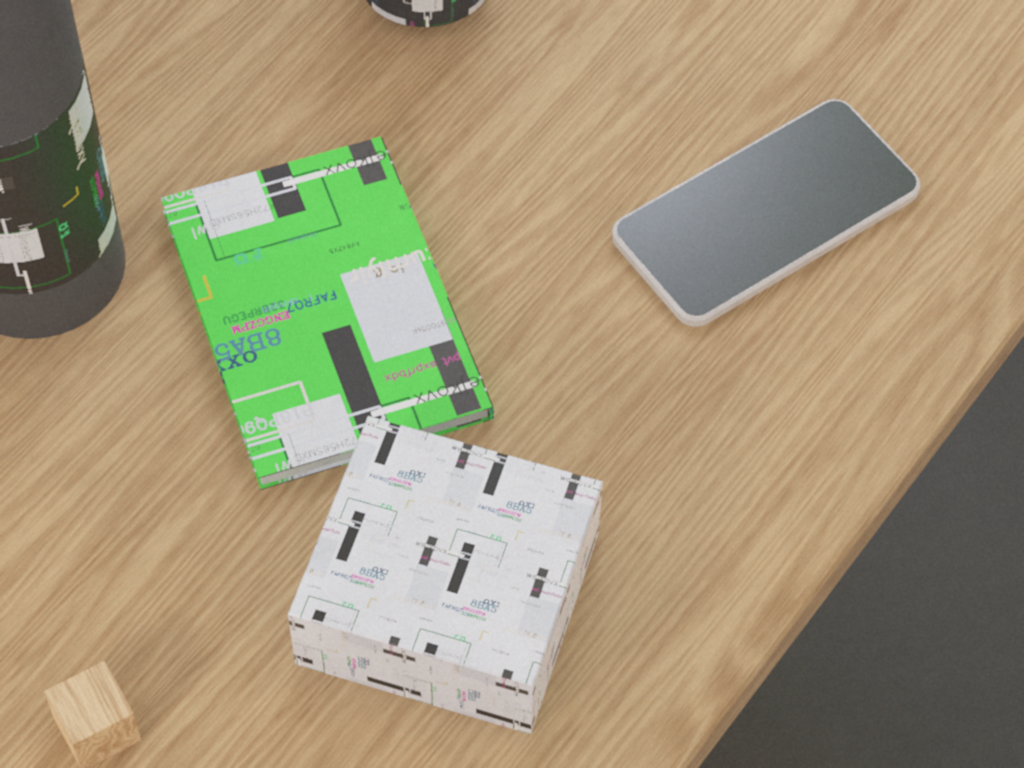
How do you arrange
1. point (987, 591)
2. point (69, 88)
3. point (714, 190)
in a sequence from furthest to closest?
point (987, 591)
point (714, 190)
point (69, 88)

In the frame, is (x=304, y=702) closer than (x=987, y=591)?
Yes

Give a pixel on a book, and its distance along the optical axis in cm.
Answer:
[323, 309], 121.3 cm

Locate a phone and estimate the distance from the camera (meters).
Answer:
(765, 212), 1.251 meters

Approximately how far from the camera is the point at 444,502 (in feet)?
3.646

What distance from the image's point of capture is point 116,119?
1.288 m

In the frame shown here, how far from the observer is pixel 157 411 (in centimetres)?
119.6

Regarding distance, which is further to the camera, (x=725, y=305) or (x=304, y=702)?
(x=725, y=305)

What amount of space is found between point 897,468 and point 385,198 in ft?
0.950

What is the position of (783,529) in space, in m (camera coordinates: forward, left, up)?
(1.166, -0.128, -0.069)

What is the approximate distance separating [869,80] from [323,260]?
0.310 meters

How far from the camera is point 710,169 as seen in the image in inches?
49.80

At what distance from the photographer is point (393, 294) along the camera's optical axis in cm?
121.8

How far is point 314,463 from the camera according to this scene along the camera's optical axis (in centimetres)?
117.5

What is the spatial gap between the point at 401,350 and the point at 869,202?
25.3cm

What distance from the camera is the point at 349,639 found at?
1084mm

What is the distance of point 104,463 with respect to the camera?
1181mm

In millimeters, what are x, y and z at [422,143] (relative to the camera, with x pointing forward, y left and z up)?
(1282, 46, 125)

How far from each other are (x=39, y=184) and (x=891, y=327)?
42.1 centimetres
